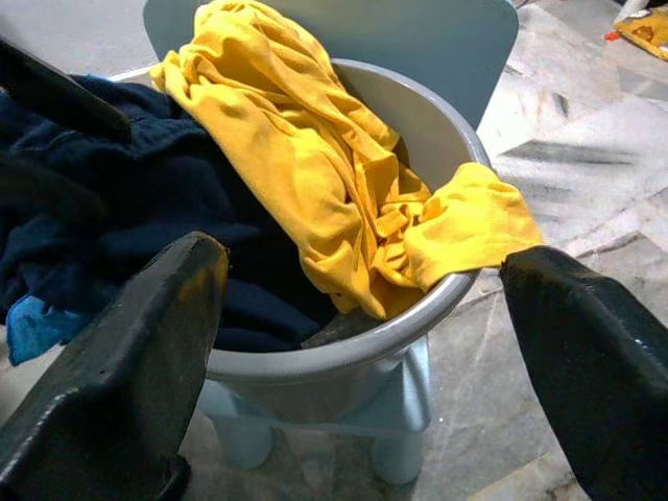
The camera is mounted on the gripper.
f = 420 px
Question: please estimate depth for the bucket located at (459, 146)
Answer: Approx. 35.4 centimetres.

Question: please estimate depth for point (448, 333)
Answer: Approx. 85.8 centimetres.

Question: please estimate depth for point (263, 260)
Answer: Approx. 27.7 centimetres.

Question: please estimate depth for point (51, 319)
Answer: Approx. 22.6 centimetres.

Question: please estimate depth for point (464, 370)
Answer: Approx. 81.5 centimetres.

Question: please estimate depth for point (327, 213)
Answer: Approx. 29.5 centimetres.

